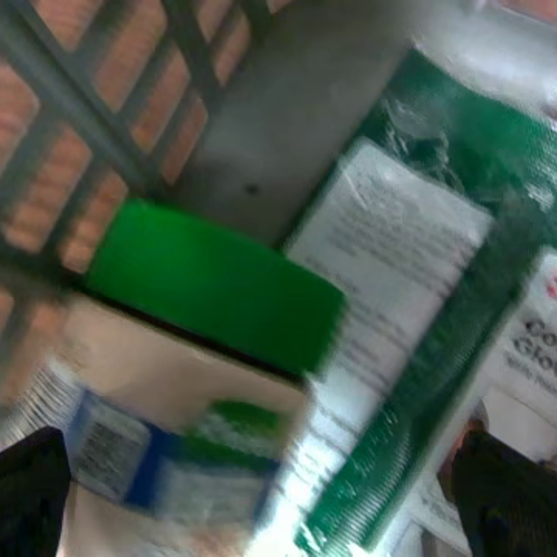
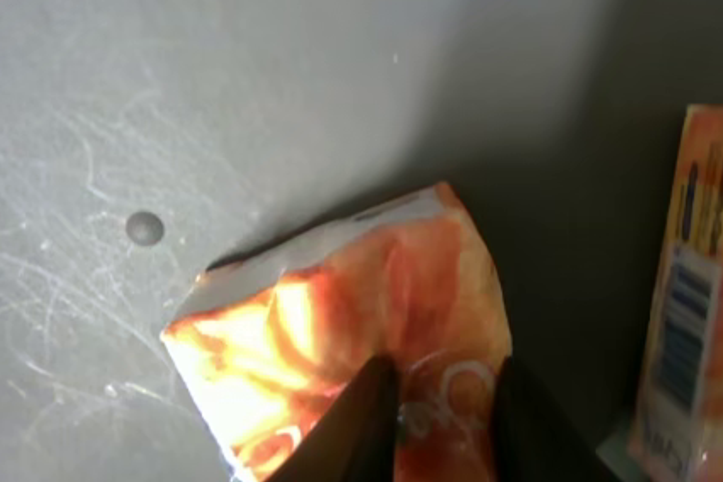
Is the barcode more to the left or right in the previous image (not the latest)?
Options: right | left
left
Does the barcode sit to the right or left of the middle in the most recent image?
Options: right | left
right
